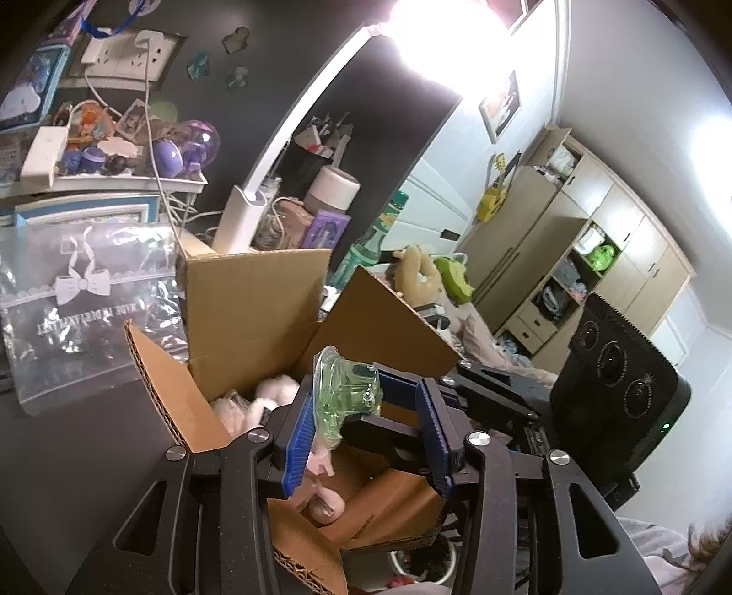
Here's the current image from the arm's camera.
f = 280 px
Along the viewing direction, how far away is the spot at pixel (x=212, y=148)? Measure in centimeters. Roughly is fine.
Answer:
Approx. 26 centimeters
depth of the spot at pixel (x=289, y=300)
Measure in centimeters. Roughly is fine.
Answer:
Approx. 22 centimeters
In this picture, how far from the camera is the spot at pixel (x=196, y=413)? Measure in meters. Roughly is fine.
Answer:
Approx. 0.11 meters
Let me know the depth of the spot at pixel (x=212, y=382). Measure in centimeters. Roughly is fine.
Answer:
Approx. 19 centimeters
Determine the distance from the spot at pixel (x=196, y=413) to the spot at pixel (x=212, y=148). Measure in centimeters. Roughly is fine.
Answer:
Approx. 30 centimeters
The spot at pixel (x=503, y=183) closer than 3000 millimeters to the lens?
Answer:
Yes
